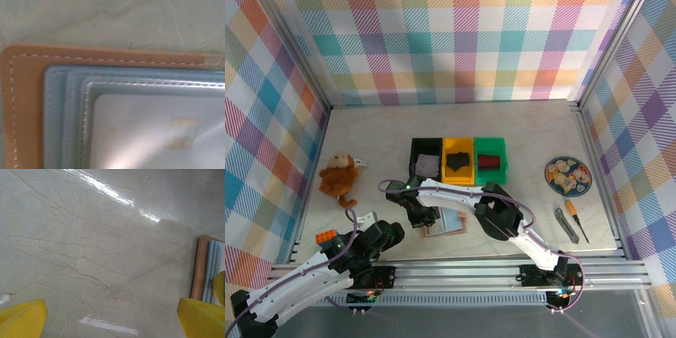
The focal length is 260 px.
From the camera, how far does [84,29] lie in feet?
0.250

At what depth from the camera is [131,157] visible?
92 mm

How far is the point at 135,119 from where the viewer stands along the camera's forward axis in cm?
8.7

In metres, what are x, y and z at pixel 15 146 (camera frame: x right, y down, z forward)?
(-0.033, 0.021, 0.085)

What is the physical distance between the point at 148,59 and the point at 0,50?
1.70 inches

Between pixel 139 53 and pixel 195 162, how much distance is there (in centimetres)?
4.8

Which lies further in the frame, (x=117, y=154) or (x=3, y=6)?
(x=117, y=154)

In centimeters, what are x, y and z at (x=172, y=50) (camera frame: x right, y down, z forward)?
(1.8, -1.0, 8.3)

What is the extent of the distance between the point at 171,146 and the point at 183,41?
0.036 m

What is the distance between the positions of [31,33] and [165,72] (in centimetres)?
4.1

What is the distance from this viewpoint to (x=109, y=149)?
8.9cm

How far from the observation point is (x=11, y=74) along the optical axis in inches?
3.00

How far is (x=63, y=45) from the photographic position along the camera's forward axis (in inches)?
3.01

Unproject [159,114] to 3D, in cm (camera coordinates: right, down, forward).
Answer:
(1.5, 1.0, 8.8)

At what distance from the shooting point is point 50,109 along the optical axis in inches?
3.17

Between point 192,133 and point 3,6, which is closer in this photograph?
point 3,6

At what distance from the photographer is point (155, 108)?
0.087 m

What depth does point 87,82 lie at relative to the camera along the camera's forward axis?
79 mm
